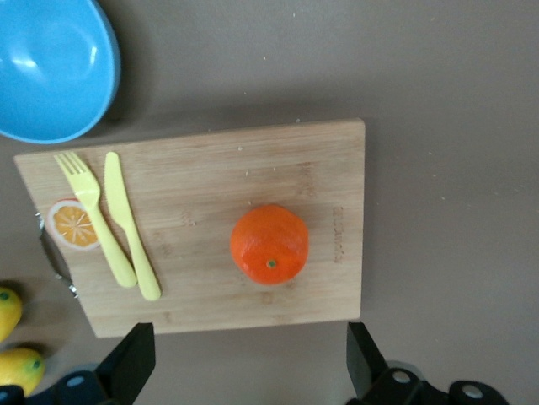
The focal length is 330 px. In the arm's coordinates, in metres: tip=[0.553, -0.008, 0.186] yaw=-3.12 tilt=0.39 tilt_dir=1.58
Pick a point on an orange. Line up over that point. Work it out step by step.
Orange: at (270, 235)
Going straight down, the gripper lands at: (261, 187)
Gap right in the image ≈ 0.009 m
Gap up in the image ≈ -0.023 m
Image right, in the arm's axes = (cos(yaw), sin(yaw)) = (cos(-3.12), sin(-3.12)) = (-1.000, -0.022)
Image up, in the arm's axes = (-sin(yaw), cos(yaw)) = (0.022, -1.000)
Move = gap right × image right + gap up × image up = 0.009 × (-1.000, -0.022) + (-0.023) × (0.022, -1.000) = (-0.010, 0.023) m
Target = tip + move = (0.553, -0.008) + (-0.010, 0.023) = (0.543, 0.015) m
Length of the move = √((-0.010)² + 0.023²) = 0.025 m
Already lined up (within 0.02 m)? 0.025 ≥ 0.02, so no
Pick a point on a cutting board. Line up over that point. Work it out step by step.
Cutting board: at (191, 185)
Going straight down, the gripper lands at: (261, 187)
Gap right in the image ≈ -0.068 m
Gap up in the image ≈ 0.004 m
Image right, in the arm's axes = (cos(yaw), sin(yaw)) = (cos(-3.12), sin(-3.12)) = (-1.000, -0.022)
Image up, in the arm's axes = (-sin(yaw), cos(yaw)) = (0.022, -1.000)
Move = gap right × image right + gap up × image up = -0.068 × (-1.000, -0.022) + 0.004 × (0.022, -1.000) = (0.068, -0.003) m
Target = tip + move = (0.553, -0.008) + (0.068, -0.003) = (0.621, -0.011) m
Length of the move = √(0.068² + (-0.003)²) = 0.068 m
Already lined up (within 0.02 m)? 0.068 ≥ 0.02, so no
